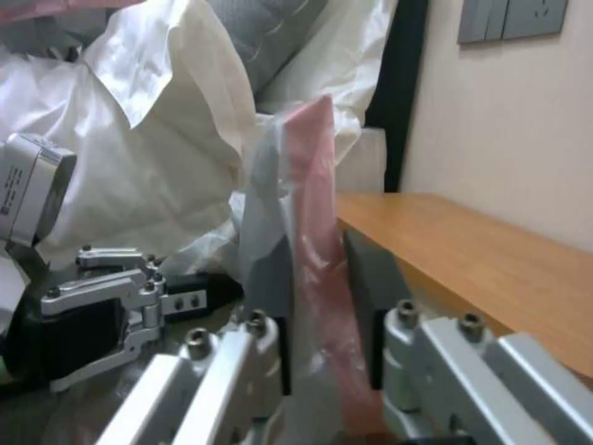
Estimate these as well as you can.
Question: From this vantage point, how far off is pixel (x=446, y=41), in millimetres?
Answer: 629

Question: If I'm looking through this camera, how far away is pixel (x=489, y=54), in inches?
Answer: 22.0

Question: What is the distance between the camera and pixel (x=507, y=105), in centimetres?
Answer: 53.5

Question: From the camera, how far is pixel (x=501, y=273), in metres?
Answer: 0.324

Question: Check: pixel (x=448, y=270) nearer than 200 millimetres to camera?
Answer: no

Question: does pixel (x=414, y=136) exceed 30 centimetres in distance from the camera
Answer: yes

